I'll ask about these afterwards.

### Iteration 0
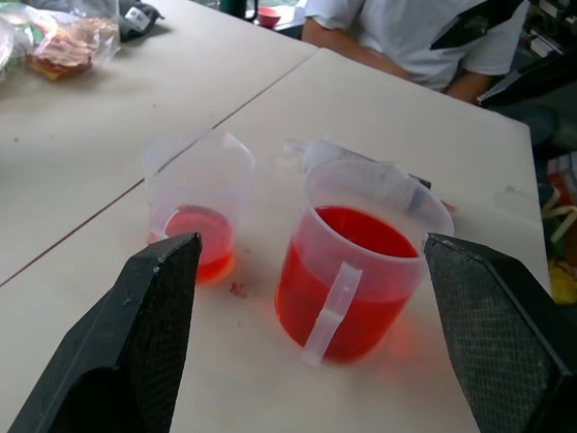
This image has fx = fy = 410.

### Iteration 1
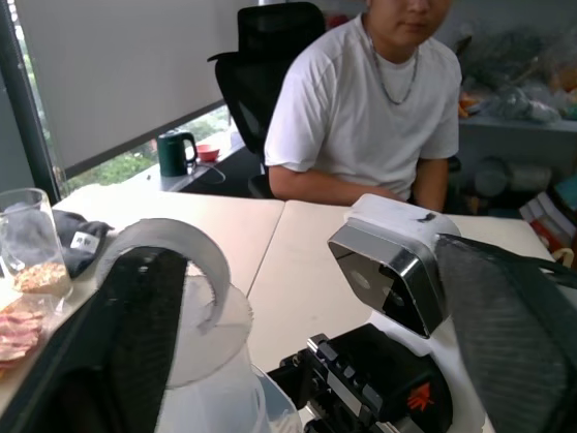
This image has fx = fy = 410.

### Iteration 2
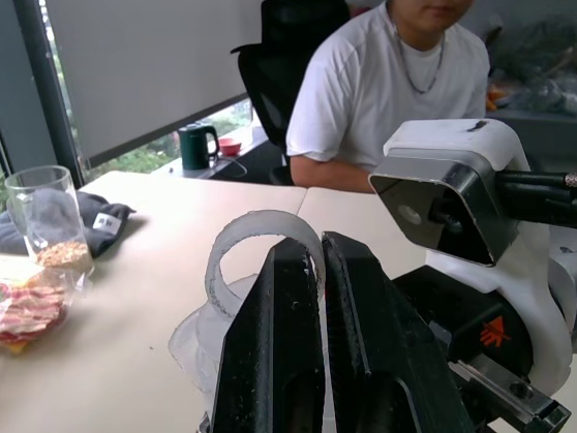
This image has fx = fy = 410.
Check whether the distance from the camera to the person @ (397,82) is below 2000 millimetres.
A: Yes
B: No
A
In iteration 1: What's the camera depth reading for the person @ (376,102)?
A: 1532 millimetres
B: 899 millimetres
B
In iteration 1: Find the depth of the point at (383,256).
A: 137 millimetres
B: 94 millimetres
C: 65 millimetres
A
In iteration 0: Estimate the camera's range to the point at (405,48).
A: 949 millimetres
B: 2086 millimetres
A
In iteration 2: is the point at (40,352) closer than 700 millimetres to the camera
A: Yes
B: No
A
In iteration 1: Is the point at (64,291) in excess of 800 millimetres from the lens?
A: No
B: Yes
A
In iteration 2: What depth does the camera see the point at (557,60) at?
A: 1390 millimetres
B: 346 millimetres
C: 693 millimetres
A
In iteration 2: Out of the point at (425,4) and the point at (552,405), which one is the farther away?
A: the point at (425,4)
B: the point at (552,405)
A
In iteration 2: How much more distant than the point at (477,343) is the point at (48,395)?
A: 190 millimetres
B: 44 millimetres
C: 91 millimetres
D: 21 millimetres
A
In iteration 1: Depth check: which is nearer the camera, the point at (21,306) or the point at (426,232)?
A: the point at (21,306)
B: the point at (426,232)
B
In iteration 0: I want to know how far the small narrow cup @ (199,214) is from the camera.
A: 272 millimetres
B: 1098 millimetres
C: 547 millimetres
A
